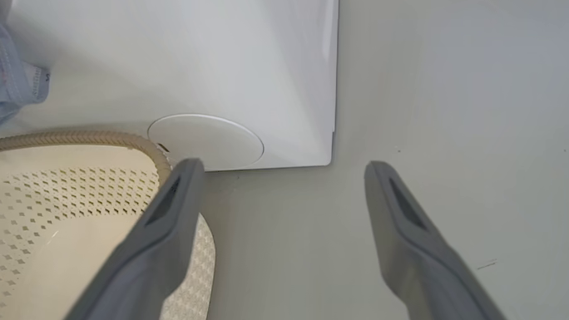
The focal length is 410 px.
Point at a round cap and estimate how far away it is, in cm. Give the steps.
Location: (205, 140)
Opposite edges: (148, 127), (262, 156)
Apparent size = sqrt((262 - 148)^2 + (156 - 127)^2) = 118 px
True size: about 11.0 cm
Depth = focal length * true size / apparent size = 410 * 11.0 / 118 = 38.2 cm
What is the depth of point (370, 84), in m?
0.463
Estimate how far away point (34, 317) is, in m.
0.434
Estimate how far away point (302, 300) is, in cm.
35.9
